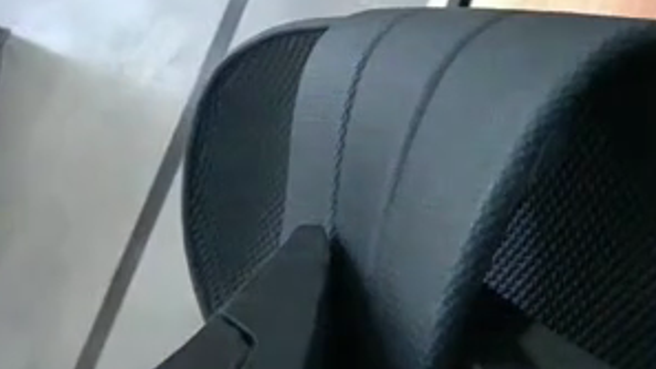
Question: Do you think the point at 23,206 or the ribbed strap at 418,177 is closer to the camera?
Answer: ribbed strap at 418,177

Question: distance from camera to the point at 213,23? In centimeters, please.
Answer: 189.5

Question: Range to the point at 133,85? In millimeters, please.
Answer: 2050

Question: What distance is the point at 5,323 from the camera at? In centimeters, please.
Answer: 213.5

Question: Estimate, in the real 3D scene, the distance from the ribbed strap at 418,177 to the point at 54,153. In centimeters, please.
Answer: 231.4

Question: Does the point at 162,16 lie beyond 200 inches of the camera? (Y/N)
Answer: N

